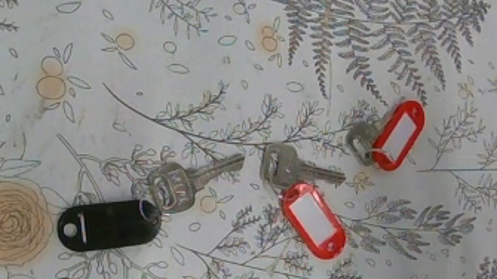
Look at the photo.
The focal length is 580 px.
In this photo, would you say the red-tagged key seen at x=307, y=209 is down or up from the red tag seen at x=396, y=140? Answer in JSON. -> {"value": "down"}
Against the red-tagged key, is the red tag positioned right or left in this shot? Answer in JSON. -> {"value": "right"}
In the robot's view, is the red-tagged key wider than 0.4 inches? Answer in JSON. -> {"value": true}
